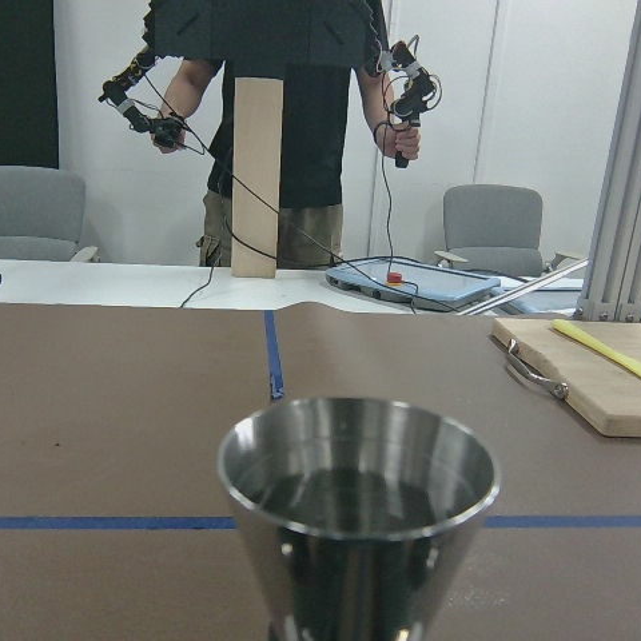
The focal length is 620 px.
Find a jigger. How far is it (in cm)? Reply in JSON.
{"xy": [358, 508], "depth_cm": 23.9}
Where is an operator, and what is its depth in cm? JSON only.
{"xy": [314, 147], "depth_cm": 156.3}
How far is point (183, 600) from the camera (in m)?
0.272
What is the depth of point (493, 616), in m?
0.272
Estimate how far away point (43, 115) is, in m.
2.258
